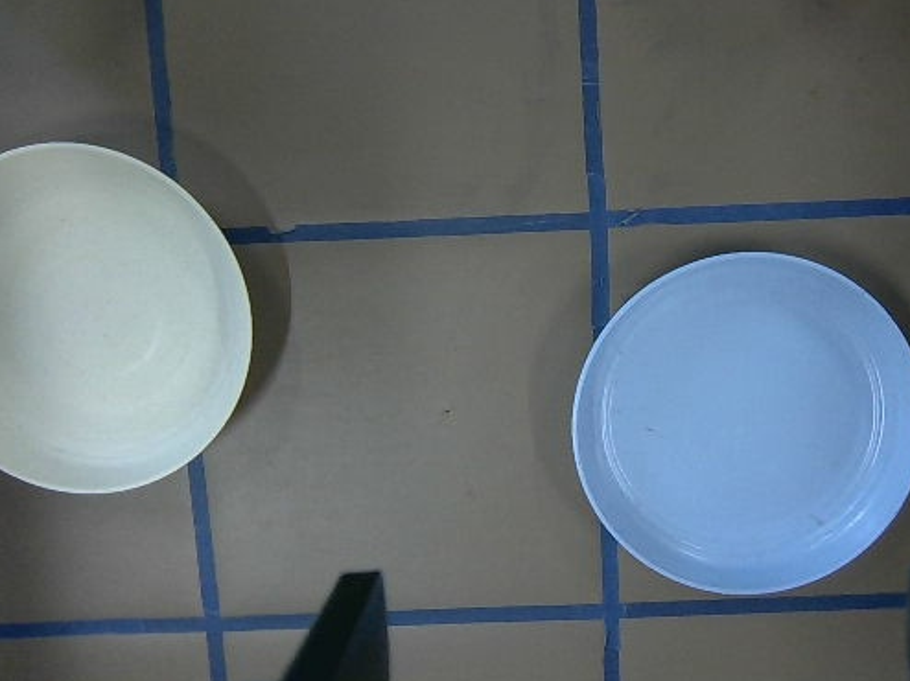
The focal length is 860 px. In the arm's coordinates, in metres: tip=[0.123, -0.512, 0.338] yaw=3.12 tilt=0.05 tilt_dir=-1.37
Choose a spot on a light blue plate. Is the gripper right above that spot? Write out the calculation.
Light blue plate: at (752, 422)
Going straight down, the gripper lands at: (608, 343)
Error right in the image ≈ 0.084 m
Error up in the image ≈ -0.050 m
Image right, in the arm's axes = (cos(yaw), sin(yaw)) = (cos(3.12), sin(3.12)) = (-1.000, 0.022)
Image up, in the arm's axes = (-sin(yaw), cos(yaw)) = (-0.022, -1.000)
Move = error right * image right + error up * image up = 0.084 * (-1.000, 0.022) + (-0.050) * (-0.022, -1.000) = (-0.083, 0.052) m
Goal = tip + move = (0.123, -0.512) + (-0.083, 0.052) = (0.040, -0.460) m
Distance to move = sqrt((-0.083)^2 + 0.052^2) = 0.098 m
Lined up (within 0.02 m)? 0.098 >= 0.02, so no
